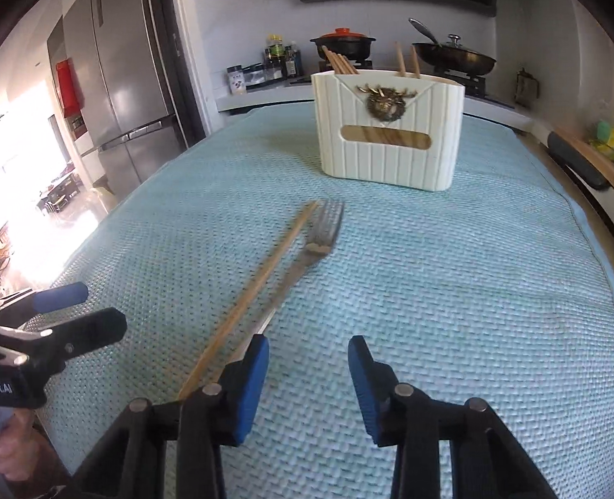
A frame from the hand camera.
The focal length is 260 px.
Let me know the depth of the surface at <312, 283>. I need it in centimetres. Tell me briefly.
Maybe 18.0 centimetres.
Report the depth value at the surface at <167, 423>. I need it in centimetres. Tell me briefly.
About 5.8 centimetres from the camera.
Is the surface at <519, 206> out past 10 centimetres from the camera? Reply YES or NO.
YES
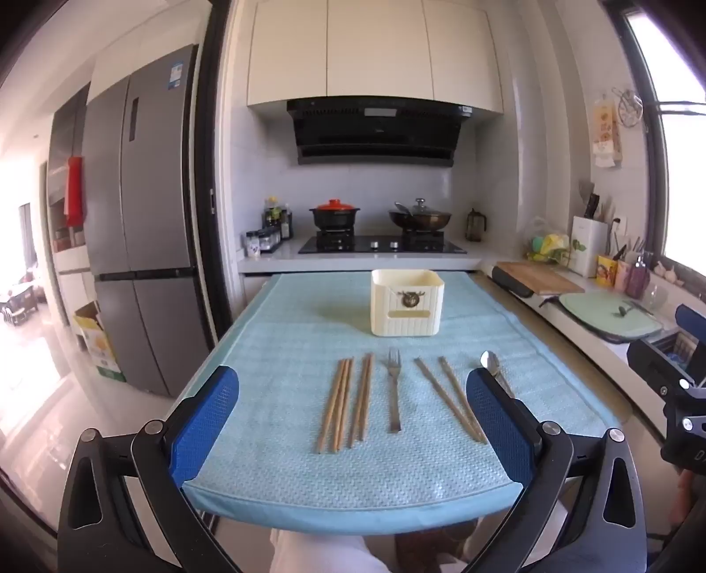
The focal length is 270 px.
Let me know the depth of the surface at <432, 210>. I need it in centimetres. Tell me briefly.
Maybe 124.3 centimetres.
Report the depth value at the surface at <521, 340>. I need it in centimetres. Tell me briefly.
About 56.6 centimetres from the camera.
Is the surface at <440, 378> out past 30 centimetres from the camera? Reply YES or NO.
YES
